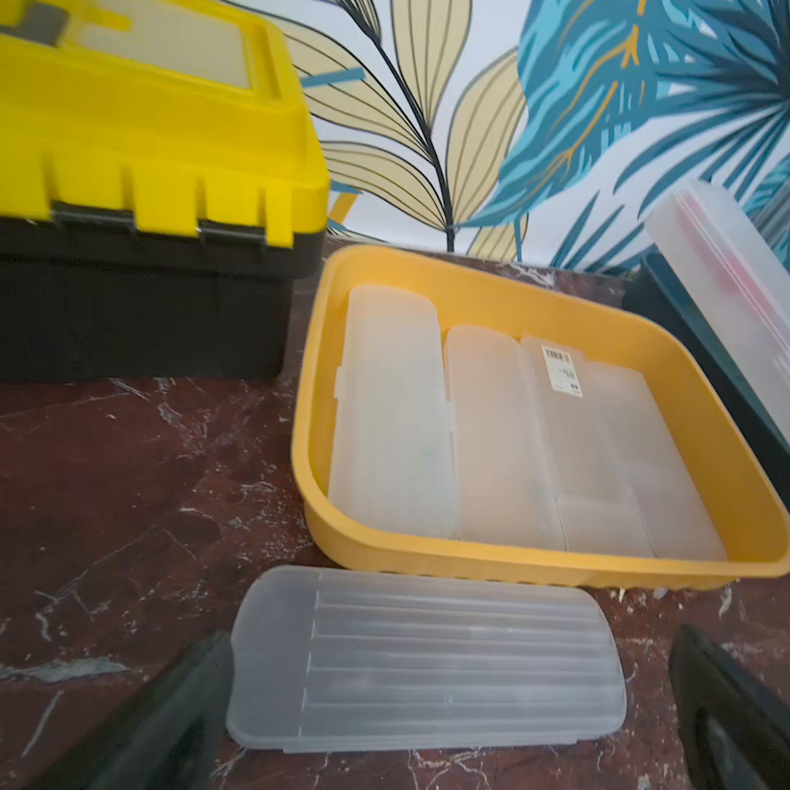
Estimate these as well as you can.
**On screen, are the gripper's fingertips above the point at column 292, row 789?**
yes

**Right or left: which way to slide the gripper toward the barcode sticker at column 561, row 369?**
right

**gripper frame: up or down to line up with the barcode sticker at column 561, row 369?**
down

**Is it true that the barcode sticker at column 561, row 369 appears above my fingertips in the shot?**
yes

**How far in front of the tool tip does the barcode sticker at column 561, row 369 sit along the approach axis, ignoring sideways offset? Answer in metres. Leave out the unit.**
0.317

